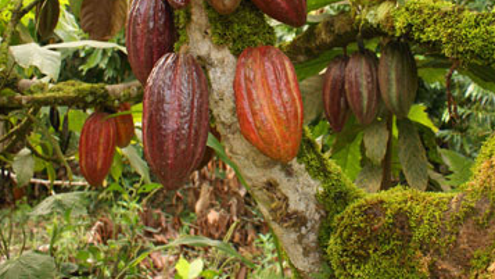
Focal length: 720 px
### Tell me which of the broad leaf at x=412, y=154 and the cacao pod at x=175, y=118 sits nearer to the lens.
The cacao pod, I think.

### Depth to the spot at pixel x=139, y=38, please.
About 112.1 cm from the camera.

### What depth would a depth sensor at the camera report for the spot at pixel x=336, y=229?
I'd estimate 109.1 cm.

### Estimate the camera's range to the spot at pixel x=171, y=167.
It's about 104.3 cm away.

### What's the depth to the spot at pixel x=154, y=22?
I'd say 111.1 cm.

